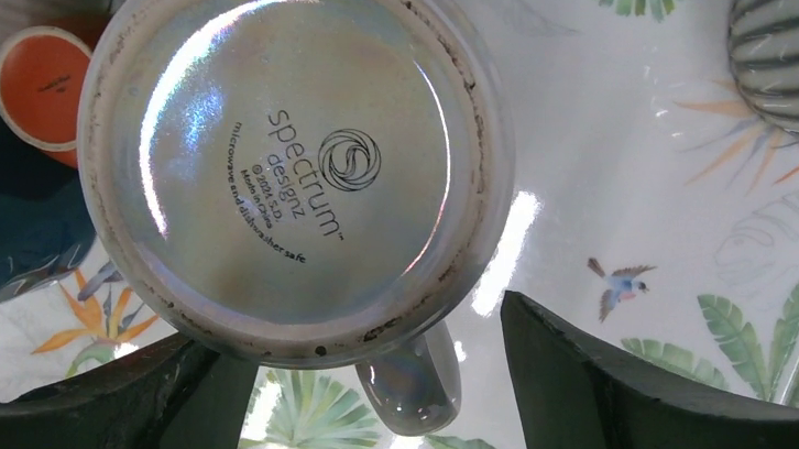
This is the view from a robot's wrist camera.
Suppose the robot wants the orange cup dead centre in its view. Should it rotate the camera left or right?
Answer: left
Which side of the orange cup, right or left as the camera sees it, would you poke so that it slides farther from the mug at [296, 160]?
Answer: right
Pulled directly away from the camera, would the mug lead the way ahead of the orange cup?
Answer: no
